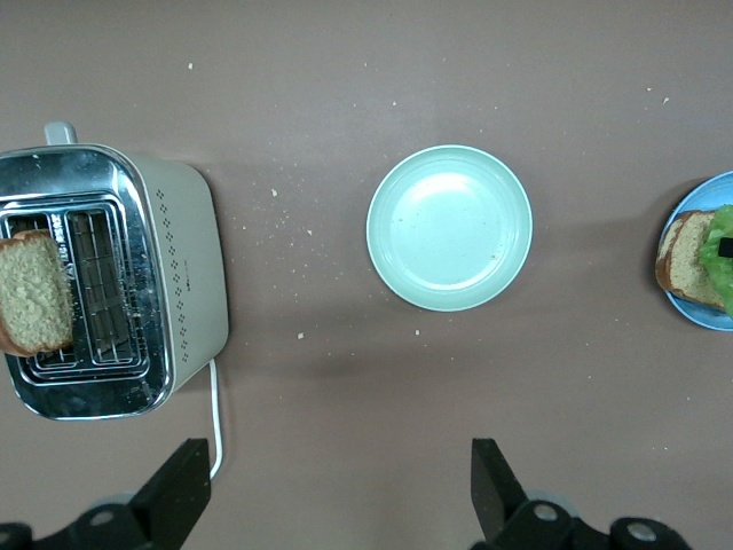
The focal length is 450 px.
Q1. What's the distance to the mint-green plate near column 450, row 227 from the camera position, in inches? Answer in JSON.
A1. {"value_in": 21.6}

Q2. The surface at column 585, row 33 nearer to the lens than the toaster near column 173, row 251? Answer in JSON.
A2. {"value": false}

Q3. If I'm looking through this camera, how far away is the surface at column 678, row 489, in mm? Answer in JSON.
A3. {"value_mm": 607}

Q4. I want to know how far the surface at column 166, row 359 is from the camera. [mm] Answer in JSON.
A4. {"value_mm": 402}

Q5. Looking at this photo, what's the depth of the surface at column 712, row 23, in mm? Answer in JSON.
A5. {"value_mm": 510}

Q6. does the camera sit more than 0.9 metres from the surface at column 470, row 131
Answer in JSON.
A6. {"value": false}

